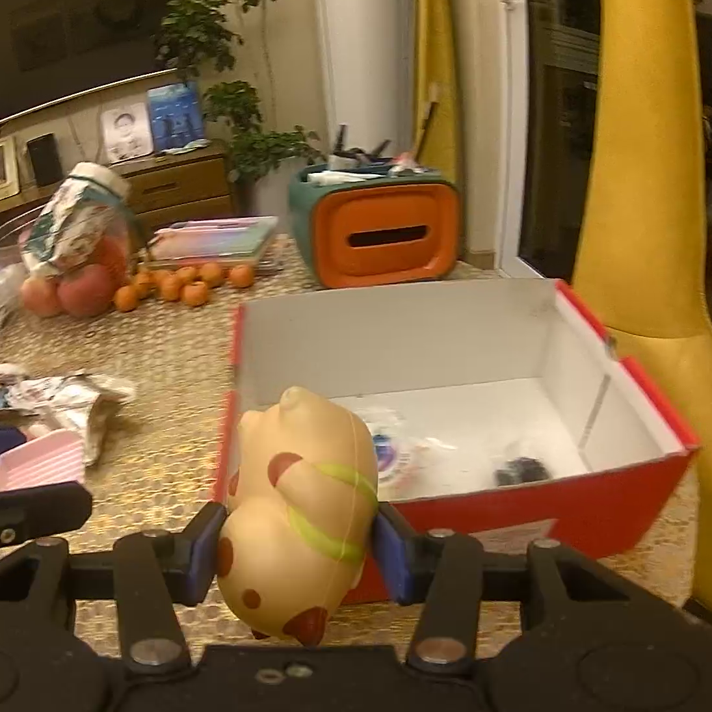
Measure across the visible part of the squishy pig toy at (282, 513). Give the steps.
Physical span ≈ 3.9 cm
Edge pixels: (228, 504), (371, 528)
Span in the image = √((371 − 228)² + (528 − 504)²) = 145 px
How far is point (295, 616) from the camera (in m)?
0.113
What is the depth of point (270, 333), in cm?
39.6
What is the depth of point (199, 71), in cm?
154.6
